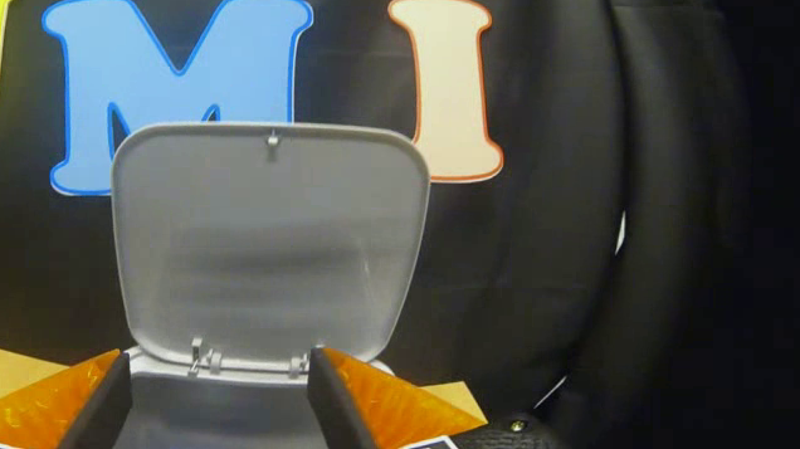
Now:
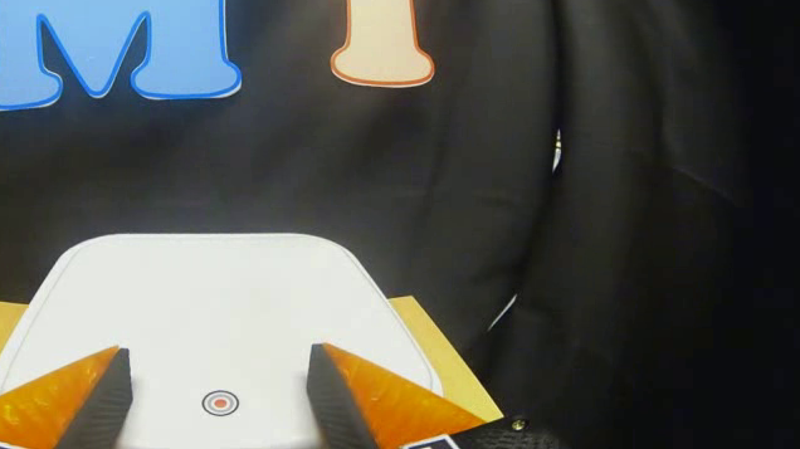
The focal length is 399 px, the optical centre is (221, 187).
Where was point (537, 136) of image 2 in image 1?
[602, 220]
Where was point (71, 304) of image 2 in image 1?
hidden
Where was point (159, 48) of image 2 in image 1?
hidden
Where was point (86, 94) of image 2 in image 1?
hidden
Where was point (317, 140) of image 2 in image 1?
hidden
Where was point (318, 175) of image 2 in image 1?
hidden
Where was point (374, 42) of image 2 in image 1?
[444, 134]
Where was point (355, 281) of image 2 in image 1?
hidden
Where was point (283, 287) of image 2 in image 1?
hidden
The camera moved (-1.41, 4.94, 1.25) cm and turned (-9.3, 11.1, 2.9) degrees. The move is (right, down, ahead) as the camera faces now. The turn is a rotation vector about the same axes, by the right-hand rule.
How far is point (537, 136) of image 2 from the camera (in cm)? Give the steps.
Match in image 1: (602, 220)
Lens distortion: too large to triangulate
Depth by eye ≈ 52.0 cm
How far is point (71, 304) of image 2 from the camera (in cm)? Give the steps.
Match in image 1: hidden, so can't triangulate
Depth by eye ≈ 19.0 cm
